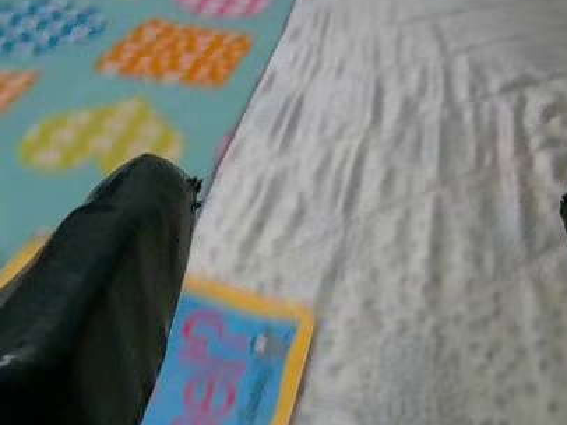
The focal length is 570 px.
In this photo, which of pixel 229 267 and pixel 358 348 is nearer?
pixel 358 348

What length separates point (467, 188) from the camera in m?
0.473

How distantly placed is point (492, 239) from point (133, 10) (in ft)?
1.585

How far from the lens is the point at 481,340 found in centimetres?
35.9

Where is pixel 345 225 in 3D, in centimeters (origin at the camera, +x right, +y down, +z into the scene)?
(4.7, 1.0, 42.4)

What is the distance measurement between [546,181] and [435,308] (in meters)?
0.203

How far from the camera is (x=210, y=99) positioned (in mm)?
535

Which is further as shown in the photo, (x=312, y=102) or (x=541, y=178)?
(x=312, y=102)

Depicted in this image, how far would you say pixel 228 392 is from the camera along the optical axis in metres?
0.310

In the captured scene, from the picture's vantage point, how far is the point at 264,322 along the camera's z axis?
1.128 ft

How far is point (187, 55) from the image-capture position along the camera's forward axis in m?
0.596

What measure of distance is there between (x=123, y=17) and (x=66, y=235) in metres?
0.637

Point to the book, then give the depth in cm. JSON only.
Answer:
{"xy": [208, 421], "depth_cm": 29.8}

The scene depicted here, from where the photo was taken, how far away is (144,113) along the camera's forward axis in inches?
19.94

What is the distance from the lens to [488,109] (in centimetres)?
57.7

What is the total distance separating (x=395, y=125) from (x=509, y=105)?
0.152 metres

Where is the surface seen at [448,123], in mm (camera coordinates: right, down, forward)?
(165, -88, 547)

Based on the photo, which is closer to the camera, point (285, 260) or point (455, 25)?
point (285, 260)
